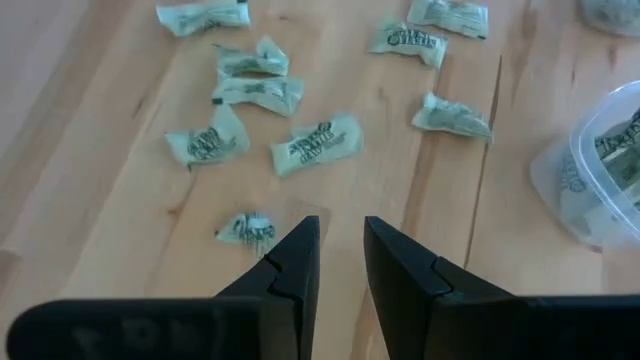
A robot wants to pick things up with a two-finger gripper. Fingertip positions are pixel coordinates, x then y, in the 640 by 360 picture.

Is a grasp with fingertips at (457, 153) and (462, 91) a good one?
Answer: Yes

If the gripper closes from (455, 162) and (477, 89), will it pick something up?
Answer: Yes

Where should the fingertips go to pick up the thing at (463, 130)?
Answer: [[454, 152], [462, 91]]

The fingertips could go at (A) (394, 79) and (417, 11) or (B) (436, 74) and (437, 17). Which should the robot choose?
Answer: A

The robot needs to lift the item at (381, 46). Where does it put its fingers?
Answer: [[402, 69], [414, 21]]

